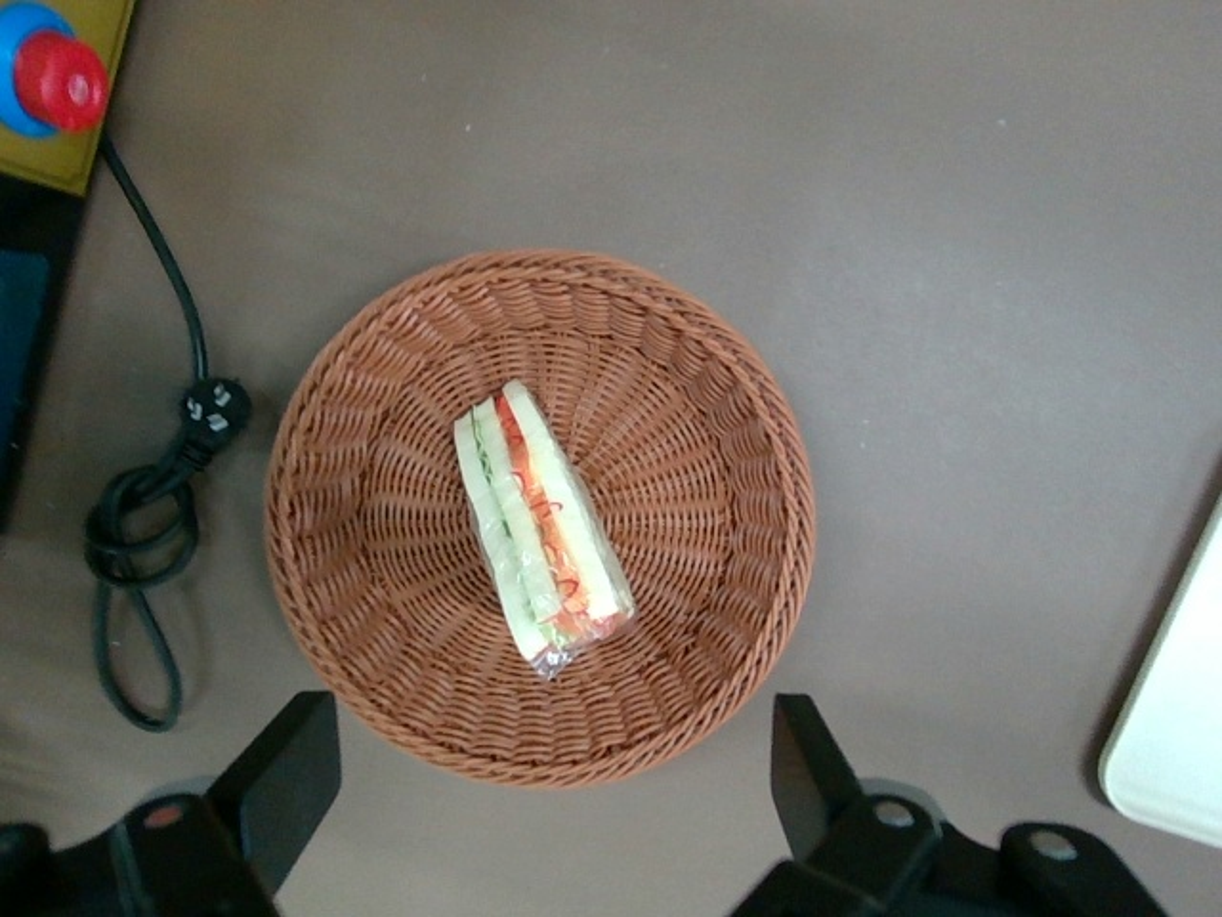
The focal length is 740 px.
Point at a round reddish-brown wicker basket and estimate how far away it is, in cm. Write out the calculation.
Position in the image: (673, 419)
Endpoints: (266, 518), (814, 518)
Apparent size = 814 - 266 = 548 px
Actual size ≈ 29.0 cm
Depth = focal length · actual size / apparent size = 740 · 29.0 / 548 = 39.2 cm
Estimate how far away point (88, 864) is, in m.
0.101
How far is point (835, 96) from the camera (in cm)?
41.2
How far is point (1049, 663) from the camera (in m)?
0.463
